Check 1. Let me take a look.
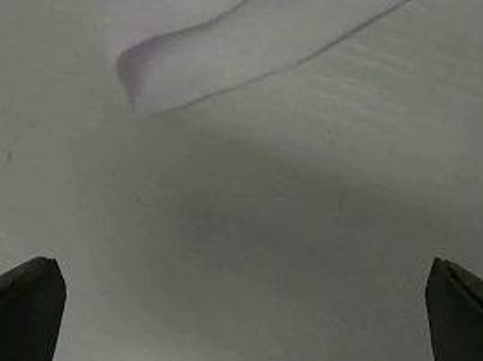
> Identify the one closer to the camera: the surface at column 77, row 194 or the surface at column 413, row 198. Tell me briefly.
The nearer one is the surface at column 413, row 198.
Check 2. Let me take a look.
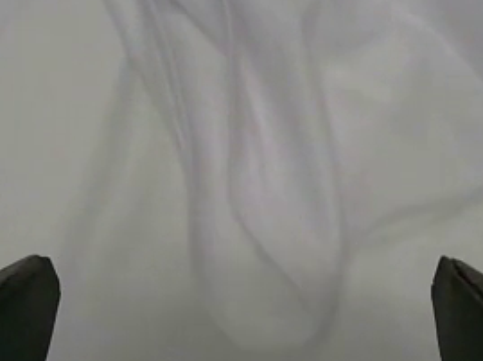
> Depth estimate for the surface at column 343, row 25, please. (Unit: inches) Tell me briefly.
About 10.4 in.
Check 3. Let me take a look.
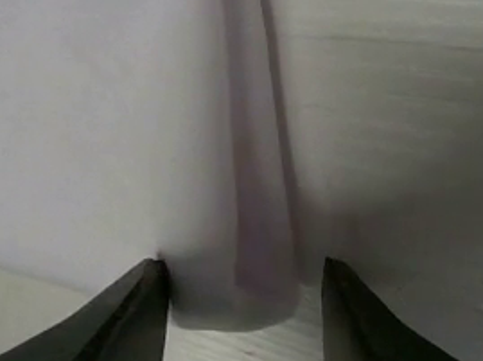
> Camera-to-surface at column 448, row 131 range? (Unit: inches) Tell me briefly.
Around 4.6 in.
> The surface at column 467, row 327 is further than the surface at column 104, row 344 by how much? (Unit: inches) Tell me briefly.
1.5 in, approximately.
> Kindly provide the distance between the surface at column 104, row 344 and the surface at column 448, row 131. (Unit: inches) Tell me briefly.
I'd say 2.5 in.
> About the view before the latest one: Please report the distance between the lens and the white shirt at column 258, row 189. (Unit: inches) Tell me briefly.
It's roughly 10.4 in from the lens.
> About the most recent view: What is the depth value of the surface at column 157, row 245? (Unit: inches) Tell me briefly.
Its depth is about 6.8 in.
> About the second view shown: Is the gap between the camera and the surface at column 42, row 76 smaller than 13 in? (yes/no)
yes
